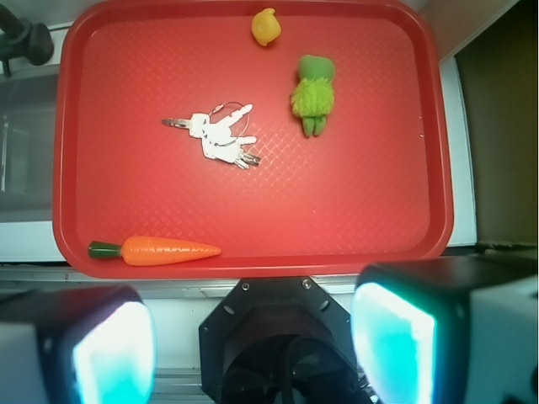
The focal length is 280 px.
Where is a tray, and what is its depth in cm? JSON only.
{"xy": [337, 202], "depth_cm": 29.2}
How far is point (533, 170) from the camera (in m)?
0.233
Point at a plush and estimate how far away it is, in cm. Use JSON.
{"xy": [312, 94], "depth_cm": 26.6}
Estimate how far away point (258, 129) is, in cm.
29.5
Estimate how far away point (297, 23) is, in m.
0.304
